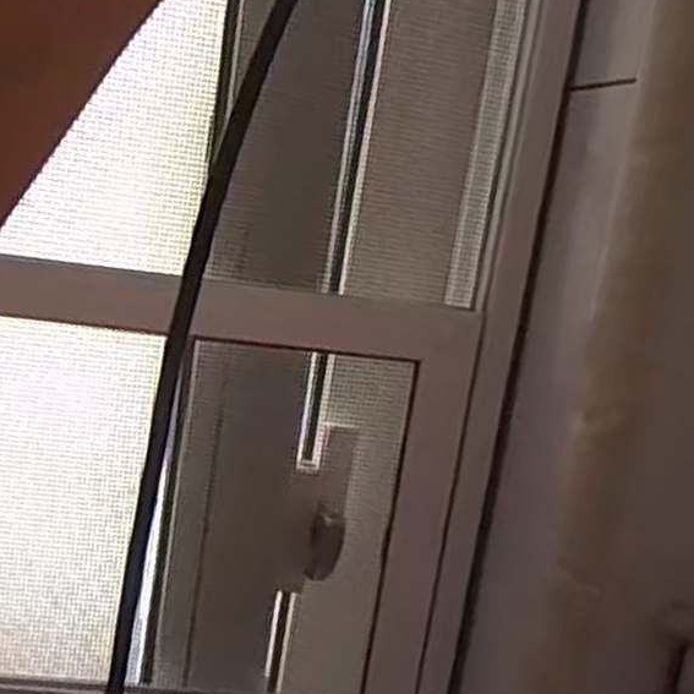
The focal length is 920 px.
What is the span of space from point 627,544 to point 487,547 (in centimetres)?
8.0

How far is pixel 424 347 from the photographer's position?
414 millimetres

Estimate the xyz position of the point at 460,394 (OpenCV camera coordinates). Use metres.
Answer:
(0.049, 0.021, 0.420)

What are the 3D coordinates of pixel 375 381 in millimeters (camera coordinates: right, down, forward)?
(13, 17, 479)

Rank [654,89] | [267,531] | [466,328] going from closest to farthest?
[654,89] < [466,328] < [267,531]

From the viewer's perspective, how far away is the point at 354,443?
47.7 centimetres

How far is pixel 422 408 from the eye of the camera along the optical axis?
0.42 metres

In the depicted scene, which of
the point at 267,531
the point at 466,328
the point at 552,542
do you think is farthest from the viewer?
the point at 267,531

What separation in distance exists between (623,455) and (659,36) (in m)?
0.15

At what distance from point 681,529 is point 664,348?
2.81 inches

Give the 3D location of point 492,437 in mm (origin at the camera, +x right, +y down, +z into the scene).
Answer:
(63, 40, 427)

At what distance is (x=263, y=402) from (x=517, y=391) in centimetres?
11.6

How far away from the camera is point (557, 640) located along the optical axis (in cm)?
37.8

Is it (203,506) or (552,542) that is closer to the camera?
(552,542)

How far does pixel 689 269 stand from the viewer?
1.155 ft

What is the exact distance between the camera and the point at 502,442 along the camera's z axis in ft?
1.40

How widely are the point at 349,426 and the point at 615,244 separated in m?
0.18

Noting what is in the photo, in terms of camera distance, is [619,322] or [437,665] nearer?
[619,322]

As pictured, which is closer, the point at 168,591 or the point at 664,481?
the point at 664,481

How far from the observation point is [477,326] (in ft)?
1.36

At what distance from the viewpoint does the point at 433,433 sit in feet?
1.38

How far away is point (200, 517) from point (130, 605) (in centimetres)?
21.2

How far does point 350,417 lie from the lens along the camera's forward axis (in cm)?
47.9
